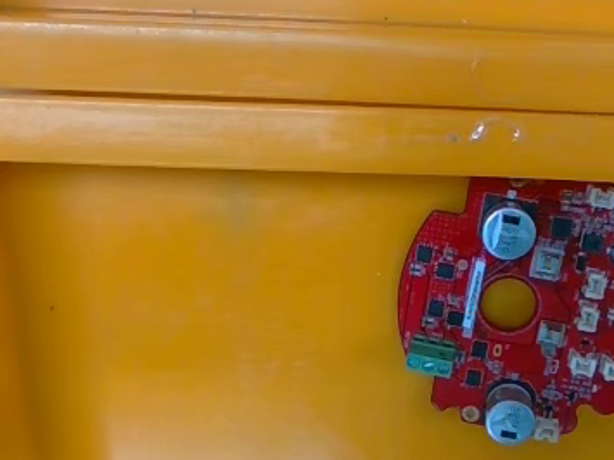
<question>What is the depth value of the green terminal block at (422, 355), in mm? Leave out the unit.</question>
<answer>225</answer>
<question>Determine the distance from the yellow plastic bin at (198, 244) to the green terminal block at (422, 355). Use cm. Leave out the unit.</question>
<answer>8.4</answer>
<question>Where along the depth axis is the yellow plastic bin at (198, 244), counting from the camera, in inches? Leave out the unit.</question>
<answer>9.0</answer>
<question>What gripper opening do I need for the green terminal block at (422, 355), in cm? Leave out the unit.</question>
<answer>1.5</answer>
